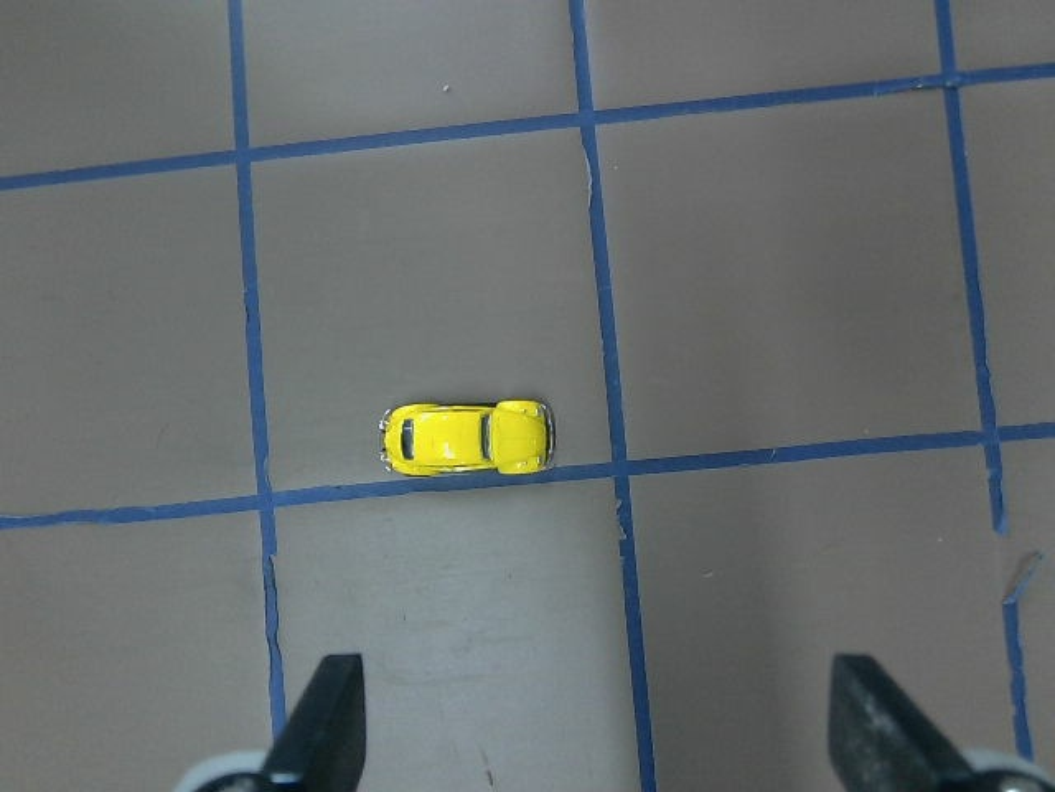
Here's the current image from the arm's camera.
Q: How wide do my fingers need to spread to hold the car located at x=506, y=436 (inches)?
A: Around 1.6 in across.
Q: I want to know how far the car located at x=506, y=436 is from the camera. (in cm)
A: About 48.1 cm from the camera.
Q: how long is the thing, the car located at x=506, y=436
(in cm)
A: Around 11.1 cm long.
